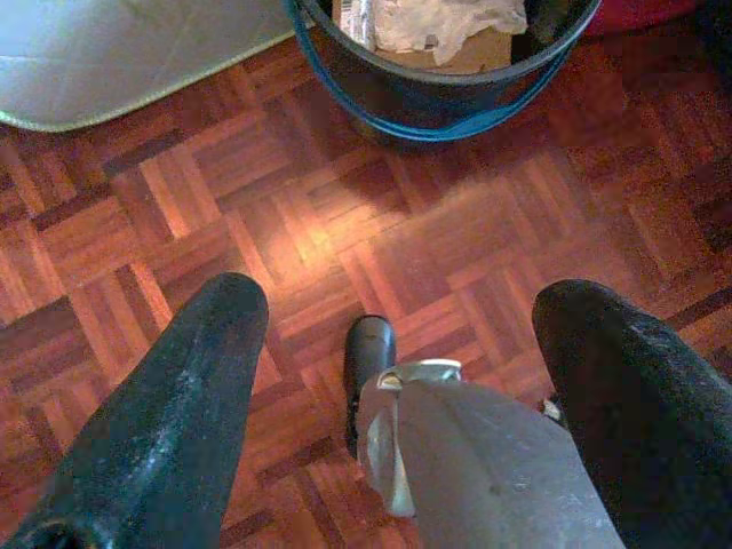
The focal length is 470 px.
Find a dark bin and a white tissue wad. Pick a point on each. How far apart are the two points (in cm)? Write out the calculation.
Dark bin: at (476, 97), depth ≈ 40.2 cm
White tissue wad: at (407, 25), depth ≈ 50.9 cm
Gap in the image plane ≈ 13.2 cm
Depth gap = 50.9 - 40.2 = 10.7 cm
Total distance = √(gap in the image plane² + depth gap²) = √(13.2² + 10.7²) = 17.0 cm
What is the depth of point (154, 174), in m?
0.664
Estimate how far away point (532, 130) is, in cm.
65.9
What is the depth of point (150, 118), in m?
0.666
